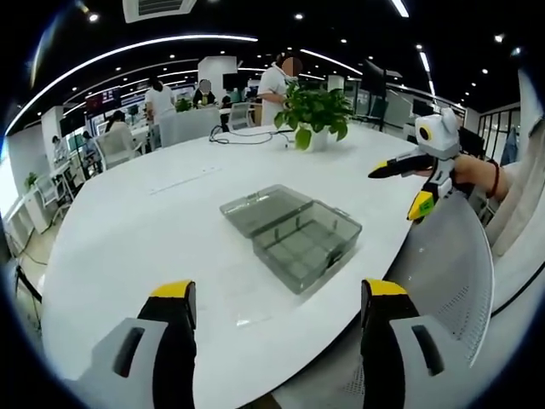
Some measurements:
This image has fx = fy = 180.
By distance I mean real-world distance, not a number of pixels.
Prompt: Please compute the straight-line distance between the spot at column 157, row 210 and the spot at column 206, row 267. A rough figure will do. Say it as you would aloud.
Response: twenty-five centimetres

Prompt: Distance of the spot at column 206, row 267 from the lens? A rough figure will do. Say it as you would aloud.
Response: twenty-seven centimetres

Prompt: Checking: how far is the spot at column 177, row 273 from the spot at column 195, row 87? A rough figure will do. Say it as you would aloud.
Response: six hundred forty-five centimetres

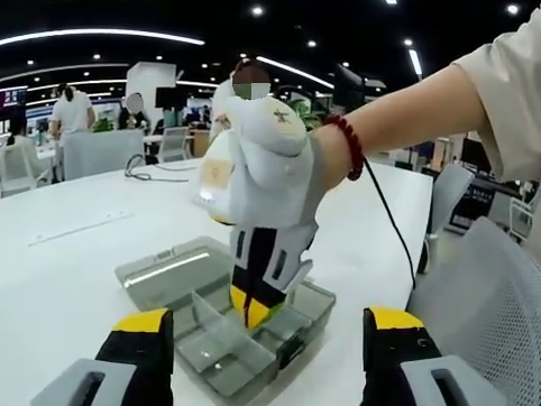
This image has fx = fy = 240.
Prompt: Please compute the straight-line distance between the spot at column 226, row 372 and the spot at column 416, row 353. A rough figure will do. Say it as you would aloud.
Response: nineteen centimetres

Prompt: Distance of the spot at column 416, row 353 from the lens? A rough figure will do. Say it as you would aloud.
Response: six centimetres

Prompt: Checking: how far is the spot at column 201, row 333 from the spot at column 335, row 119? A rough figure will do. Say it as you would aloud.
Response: twenty-five centimetres

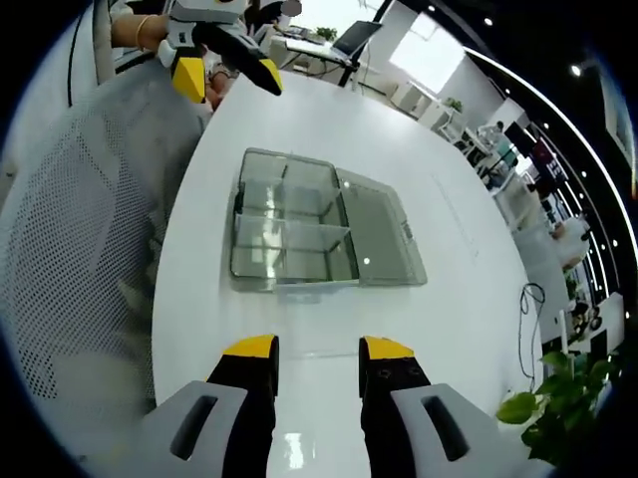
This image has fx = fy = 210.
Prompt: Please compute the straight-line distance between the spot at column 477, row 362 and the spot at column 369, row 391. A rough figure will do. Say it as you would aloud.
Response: thirty-six centimetres

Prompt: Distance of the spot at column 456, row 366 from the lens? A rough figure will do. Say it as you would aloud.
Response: twenty-three centimetres

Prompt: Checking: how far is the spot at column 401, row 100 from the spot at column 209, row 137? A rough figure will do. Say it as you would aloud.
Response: four hundred sixty-five centimetres

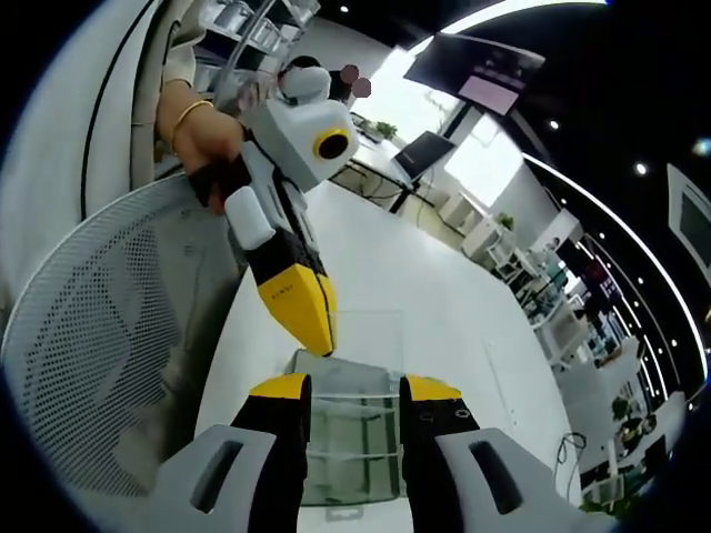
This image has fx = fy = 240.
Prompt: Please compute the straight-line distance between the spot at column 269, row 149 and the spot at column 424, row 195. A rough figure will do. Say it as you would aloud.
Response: five hundred ten centimetres

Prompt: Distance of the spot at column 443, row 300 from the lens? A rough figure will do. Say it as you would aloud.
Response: fifty-seven centimetres

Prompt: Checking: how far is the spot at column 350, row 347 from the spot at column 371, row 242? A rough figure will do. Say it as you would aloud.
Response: forty-seven centimetres

